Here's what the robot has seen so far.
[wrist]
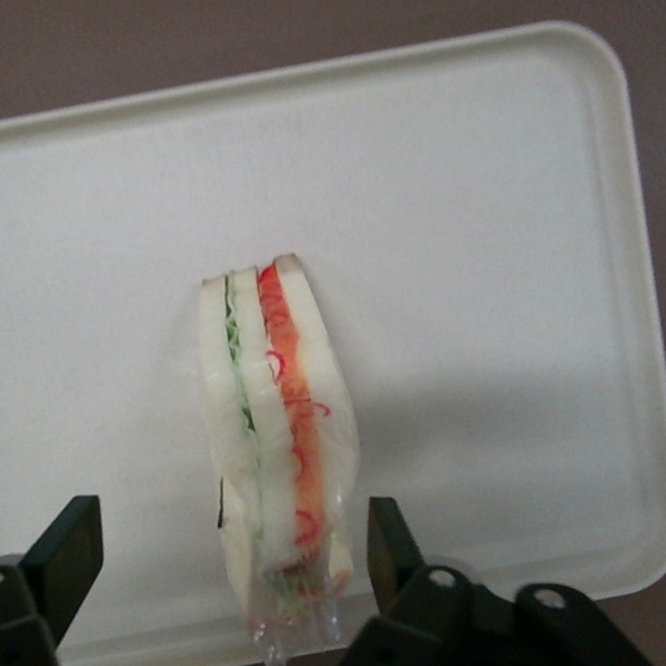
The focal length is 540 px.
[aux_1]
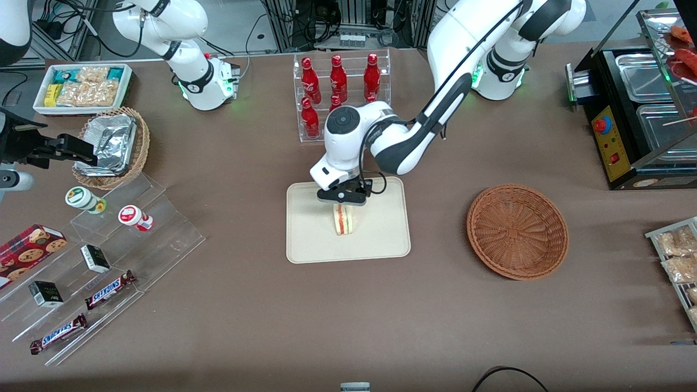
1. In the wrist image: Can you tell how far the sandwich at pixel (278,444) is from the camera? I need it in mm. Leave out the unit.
191
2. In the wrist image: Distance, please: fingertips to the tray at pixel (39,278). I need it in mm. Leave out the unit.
156
